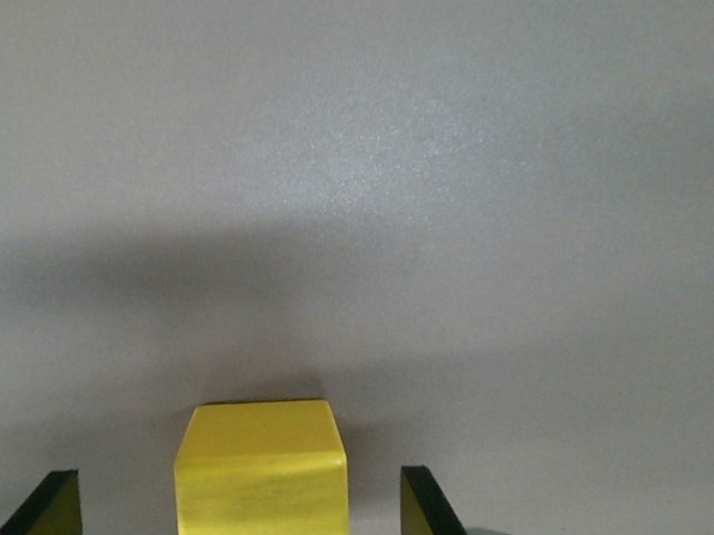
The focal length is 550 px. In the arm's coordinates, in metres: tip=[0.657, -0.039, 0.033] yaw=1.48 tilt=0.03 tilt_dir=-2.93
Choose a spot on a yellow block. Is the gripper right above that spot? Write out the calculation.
Yellow block: at (261, 504)
Spot straight below the gripper: (240, 477)
Offset right in the picture: about 0.006 m
Offset up in the picture: about -0.004 m
Picture right, in the arm's axes = (cos(yaw), sin(yaw)) = (cos(1.48), sin(1.48)) = (0.091, 0.996)
Picture up, in the arm's axes = (-sin(yaw), cos(yaw)) = (-0.996, 0.091)
Move = offset right * picture right + offset up * picture up = 0.006 * (0.091, 0.996) + (-0.004) * (-0.996, 0.091) = (0.005, 0.006) m
Goal = tip + move = (0.657, -0.039) + (0.005, 0.006) = (0.662, -0.033) m
Distance to move = sqrt(0.005^2 + 0.006^2) = 0.008 m
Lined up (within 0.02 m)? 0.008 < 0.02, so yes
